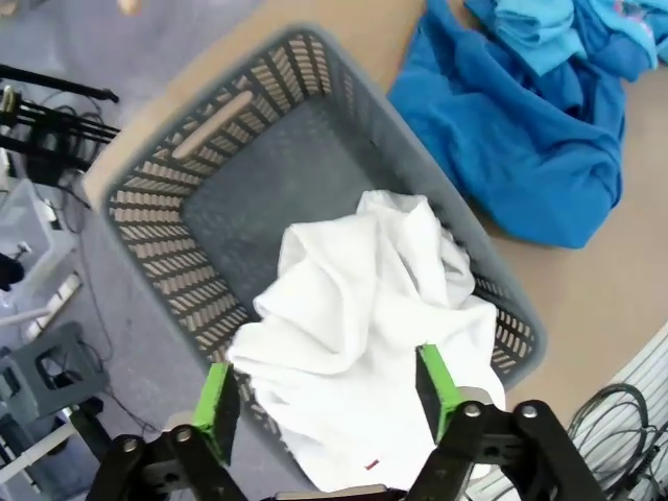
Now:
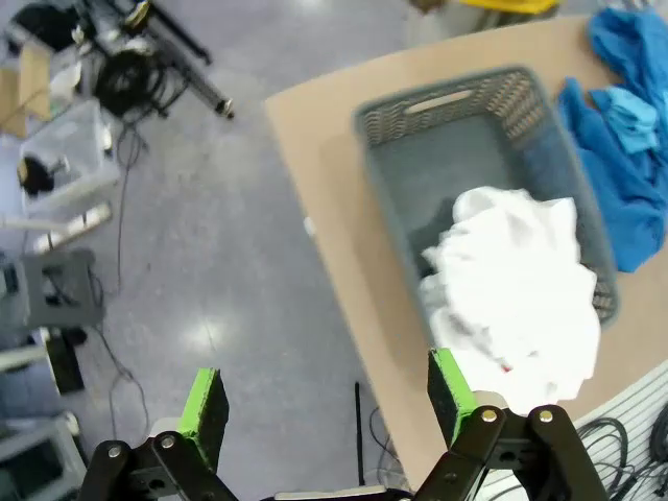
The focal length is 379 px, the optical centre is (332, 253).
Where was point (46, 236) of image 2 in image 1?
[34, 322]
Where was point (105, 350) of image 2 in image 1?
[122, 410]
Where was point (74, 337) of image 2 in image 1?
[93, 407]
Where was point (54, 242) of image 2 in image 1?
[43, 324]
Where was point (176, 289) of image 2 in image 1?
[160, 334]
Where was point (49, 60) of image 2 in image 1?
out of view
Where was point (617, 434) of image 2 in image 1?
[633, 401]
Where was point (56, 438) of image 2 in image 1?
out of view
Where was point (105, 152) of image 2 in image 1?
[53, 225]
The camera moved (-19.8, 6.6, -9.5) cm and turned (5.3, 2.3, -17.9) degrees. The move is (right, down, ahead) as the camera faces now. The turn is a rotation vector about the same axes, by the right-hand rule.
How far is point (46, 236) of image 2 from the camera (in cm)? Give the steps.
In image 1: (34, 322)
Lens distortion: too large to triangulate
Depth by eye ≈ 142.3 cm
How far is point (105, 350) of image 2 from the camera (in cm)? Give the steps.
In image 1: (122, 410)
Lens distortion: too large to triangulate
Depth by eye ≈ 141.6 cm
